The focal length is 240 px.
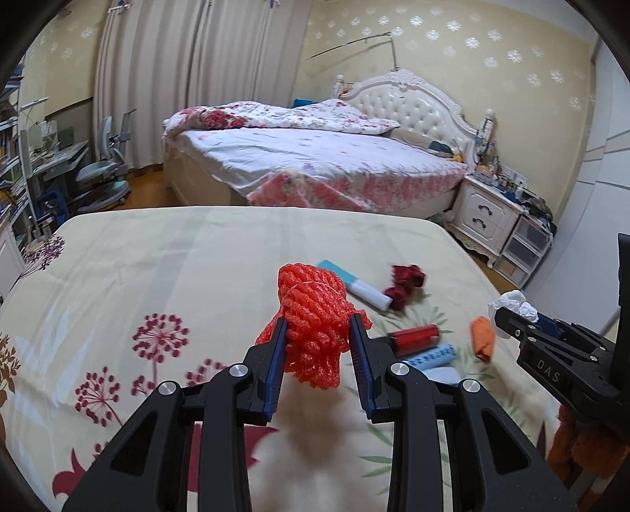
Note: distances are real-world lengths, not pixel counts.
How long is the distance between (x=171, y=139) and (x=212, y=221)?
4.411ft

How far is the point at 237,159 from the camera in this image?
0.670m

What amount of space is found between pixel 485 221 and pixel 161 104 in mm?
3155

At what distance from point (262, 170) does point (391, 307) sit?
1.539 ft

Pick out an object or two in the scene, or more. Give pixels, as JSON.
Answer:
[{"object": "big red foam net", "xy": [313, 315]}]

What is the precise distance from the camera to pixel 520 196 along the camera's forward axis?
51.68 inches

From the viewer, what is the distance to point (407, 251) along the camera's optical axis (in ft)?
1.121

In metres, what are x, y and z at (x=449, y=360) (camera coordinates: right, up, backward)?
(0.122, -0.090, -0.190)

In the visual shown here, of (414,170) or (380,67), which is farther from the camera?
(380,67)

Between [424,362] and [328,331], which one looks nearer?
[328,331]

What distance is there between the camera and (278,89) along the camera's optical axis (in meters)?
2.433

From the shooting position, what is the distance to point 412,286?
25.4 centimetres

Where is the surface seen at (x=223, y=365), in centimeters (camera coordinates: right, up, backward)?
(-7.5, -7.9, -16.9)

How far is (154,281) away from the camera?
220mm

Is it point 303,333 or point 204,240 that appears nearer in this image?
point 303,333

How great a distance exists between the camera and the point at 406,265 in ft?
1.030

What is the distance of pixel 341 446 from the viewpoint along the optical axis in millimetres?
133

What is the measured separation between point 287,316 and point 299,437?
0.305 feet
